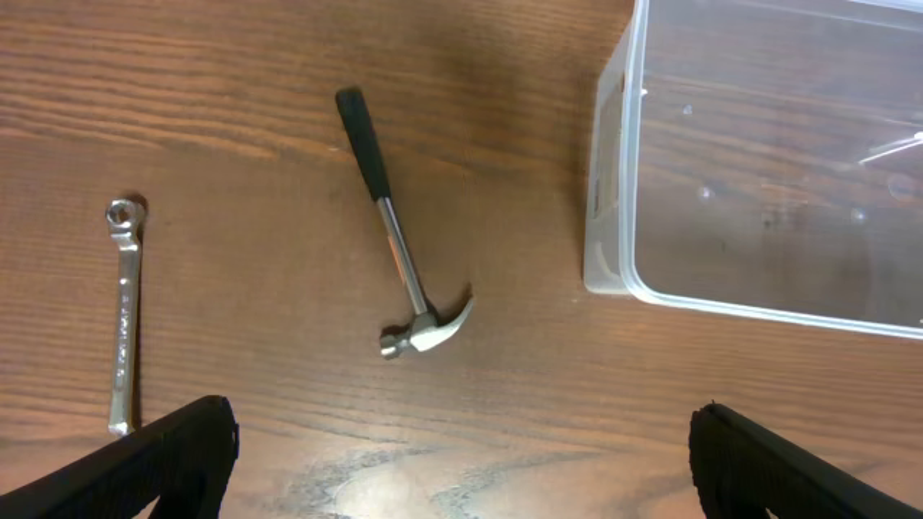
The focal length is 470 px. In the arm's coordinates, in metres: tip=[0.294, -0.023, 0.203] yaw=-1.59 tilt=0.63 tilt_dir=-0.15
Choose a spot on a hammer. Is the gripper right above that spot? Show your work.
Hammer: at (424, 333)
Going straight down, the gripper lands at: (432, 364)
Offset right in the image ≈ -0.005 m
Offset up in the image ≈ 0.020 m
Image right, in the arm's axes = (cos(yaw), sin(yaw)) = (cos(-1.59), sin(-1.59)) = (-0.019, -1.000)
Image up, in the arm's axes = (-sin(yaw), cos(yaw)) = (1.000, -0.019)
Move = offset right × image right + offset up × image up = -0.005 × (-0.019, -1.000) + 0.020 × (1.000, -0.019) = (0.020, 0.005) m
New position = tip + move = (0.294, -0.023) + (0.020, 0.005) = (0.314, -0.018) m
Distance to move = √(0.020² + 0.005²) = 0.021 m
Lined up (within 0.02 m)? 0.021 ≥ 0.02, so no
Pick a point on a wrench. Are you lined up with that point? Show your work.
Wrench: at (126, 211)
Going straight down, the gripper lands at: (432, 364)
Offset right in the image ≈ -0.200 m
Offset up in the image ≈ 0.096 m
Image right, in the arm's axes = (cos(yaw), sin(yaw)) = (cos(-1.59), sin(-1.59)) = (-0.019, -1.000)
Image up, in the arm's axes = (-sin(yaw), cos(yaw)) = (1.000, -0.019)
Move = offset right × image right + offset up × image up = -0.200 × (-0.019, -1.000) + 0.096 × (1.000, -0.019) = (0.100, 0.198) m
New position = tip + move = (0.294, -0.023) + (0.100, 0.198) = (0.394, 0.175) m
Distance to move = √(0.100² + 0.198²) = 0.222 m
Lined up (within 0.02 m)? 0.222 ≥ 0.02, so no
